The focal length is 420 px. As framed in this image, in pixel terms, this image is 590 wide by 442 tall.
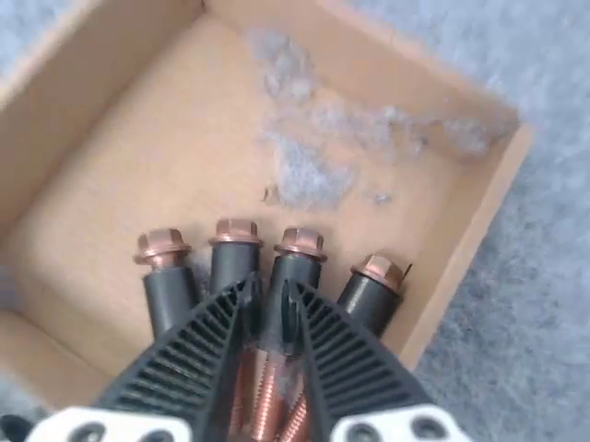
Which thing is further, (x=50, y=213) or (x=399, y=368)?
(x=50, y=213)

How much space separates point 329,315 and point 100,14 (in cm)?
15.3

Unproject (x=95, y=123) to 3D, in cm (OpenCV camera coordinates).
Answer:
(-9.4, -4.5, 20.2)

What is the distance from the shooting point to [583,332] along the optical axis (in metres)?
0.184

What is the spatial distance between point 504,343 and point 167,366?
0.495 ft

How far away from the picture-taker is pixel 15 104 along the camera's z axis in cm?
16.1

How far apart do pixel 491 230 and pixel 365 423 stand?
15.0 centimetres

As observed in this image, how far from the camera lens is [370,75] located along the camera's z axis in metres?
0.198

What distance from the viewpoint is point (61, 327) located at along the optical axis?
7.04 inches

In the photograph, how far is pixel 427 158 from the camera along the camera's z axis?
20.7cm

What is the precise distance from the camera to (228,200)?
19.6 cm

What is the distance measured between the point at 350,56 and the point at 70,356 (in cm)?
17.9

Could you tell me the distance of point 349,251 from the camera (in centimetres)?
19.2

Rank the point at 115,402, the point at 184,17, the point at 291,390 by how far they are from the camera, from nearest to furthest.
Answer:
the point at 115,402 < the point at 291,390 < the point at 184,17

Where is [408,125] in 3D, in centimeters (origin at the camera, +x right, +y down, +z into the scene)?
(5.9, -4.6, 20.7)

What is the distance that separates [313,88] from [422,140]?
0.197 feet

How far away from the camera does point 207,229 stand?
192 mm

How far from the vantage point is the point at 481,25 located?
24.3 centimetres

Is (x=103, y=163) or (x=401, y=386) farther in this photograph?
(x=103, y=163)

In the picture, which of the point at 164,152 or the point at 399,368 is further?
the point at 164,152

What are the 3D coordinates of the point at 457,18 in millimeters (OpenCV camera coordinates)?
(97, -116, 244)

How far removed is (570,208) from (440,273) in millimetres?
98

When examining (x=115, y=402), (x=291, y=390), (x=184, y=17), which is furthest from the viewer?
(x=184, y=17)
